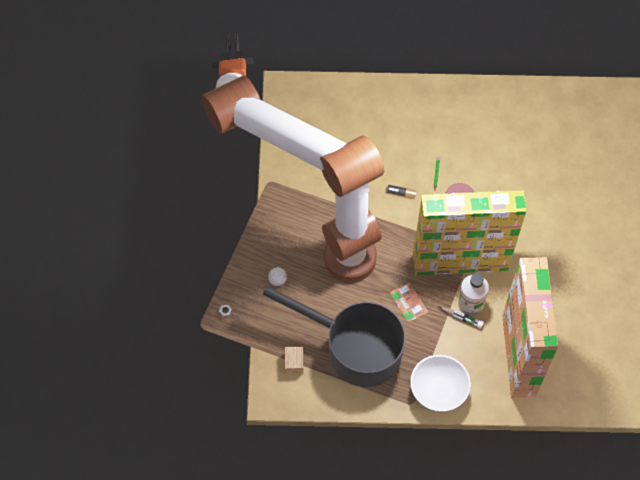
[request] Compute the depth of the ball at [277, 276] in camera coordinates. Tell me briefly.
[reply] It's 292 centimeters away.
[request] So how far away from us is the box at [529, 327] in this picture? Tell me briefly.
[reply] Somewhere near 259 centimeters.
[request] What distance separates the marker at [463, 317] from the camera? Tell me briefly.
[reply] The camera is 291 centimeters from the marker at [463, 317].
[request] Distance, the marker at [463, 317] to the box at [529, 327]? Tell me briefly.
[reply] Around 33 centimeters.
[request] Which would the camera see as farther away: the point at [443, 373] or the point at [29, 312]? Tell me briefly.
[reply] That would be the point at [29, 312].
